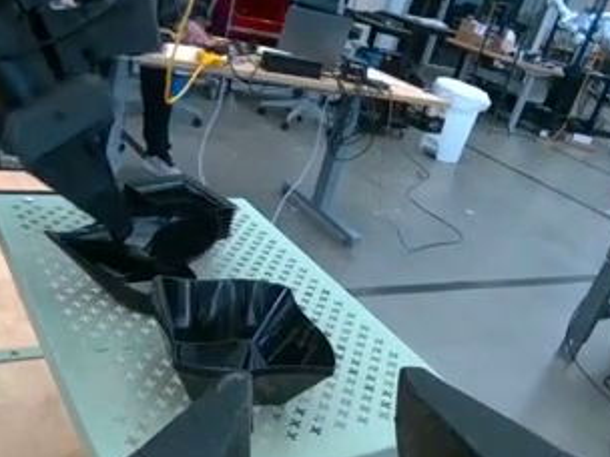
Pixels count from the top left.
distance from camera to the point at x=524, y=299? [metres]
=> 3.23
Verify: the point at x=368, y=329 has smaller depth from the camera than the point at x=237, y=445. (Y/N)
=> N
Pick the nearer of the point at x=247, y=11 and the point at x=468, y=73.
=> point at x=247, y=11
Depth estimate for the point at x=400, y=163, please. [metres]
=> 4.89
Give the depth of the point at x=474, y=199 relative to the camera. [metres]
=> 4.53
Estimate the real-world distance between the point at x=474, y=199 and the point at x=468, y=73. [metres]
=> 2.01
